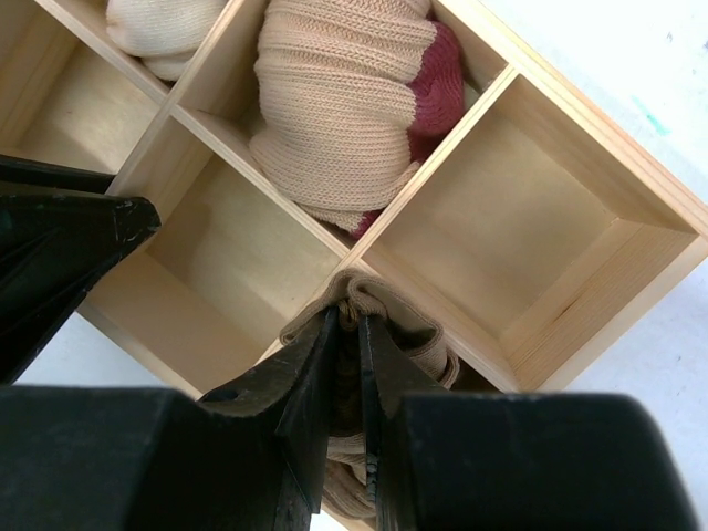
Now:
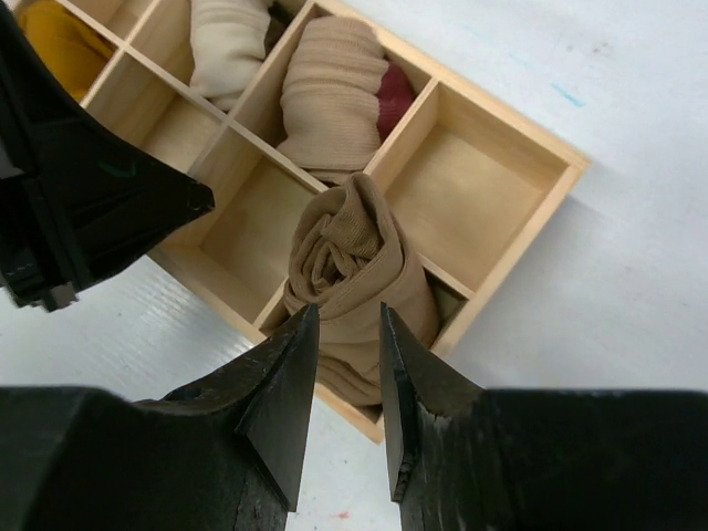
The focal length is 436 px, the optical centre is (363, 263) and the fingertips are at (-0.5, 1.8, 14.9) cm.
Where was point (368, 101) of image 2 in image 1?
[400, 99]
